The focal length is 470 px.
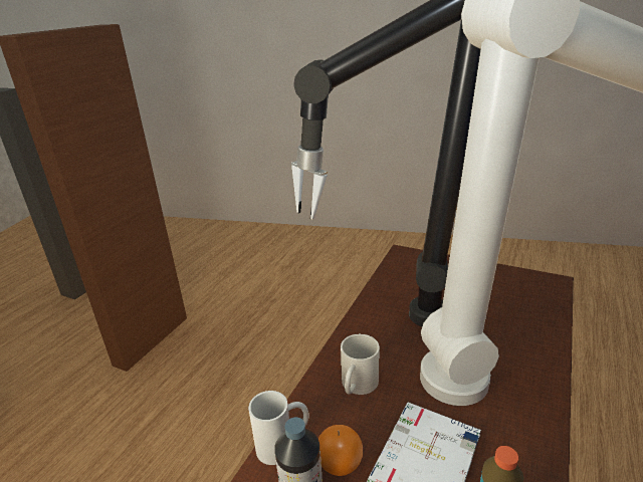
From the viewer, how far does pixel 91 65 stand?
1885 millimetres

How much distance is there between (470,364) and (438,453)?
16.9cm

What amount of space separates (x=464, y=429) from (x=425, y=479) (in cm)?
13.0

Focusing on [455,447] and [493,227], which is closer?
[493,227]

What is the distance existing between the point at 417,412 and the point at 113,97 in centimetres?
181.4

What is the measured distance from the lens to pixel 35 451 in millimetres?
1967

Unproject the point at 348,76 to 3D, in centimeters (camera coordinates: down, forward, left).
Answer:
(-31.6, 89.9, -5.1)

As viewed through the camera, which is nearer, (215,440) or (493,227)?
(493,227)

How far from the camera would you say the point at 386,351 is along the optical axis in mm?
1046

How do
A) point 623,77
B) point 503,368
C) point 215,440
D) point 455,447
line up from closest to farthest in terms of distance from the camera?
point 623,77
point 455,447
point 503,368
point 215,440

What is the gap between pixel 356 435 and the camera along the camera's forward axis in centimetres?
78.4

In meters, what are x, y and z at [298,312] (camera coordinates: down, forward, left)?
(0.418, 2.719, 0.132)

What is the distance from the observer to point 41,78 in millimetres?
1712

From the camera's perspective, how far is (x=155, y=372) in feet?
7.700

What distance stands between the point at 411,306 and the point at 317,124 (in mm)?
490

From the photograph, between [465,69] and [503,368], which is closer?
[465,69]

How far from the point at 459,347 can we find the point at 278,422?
34.6 centimetres

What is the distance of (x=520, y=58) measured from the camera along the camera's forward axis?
0.632 metres

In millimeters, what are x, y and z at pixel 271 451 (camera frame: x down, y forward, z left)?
(358, 794, 85)

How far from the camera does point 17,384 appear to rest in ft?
7.602

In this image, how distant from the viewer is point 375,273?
1.330 m

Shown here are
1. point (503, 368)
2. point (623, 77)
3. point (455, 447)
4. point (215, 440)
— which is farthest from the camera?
point (215, 440)

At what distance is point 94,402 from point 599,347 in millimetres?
2478
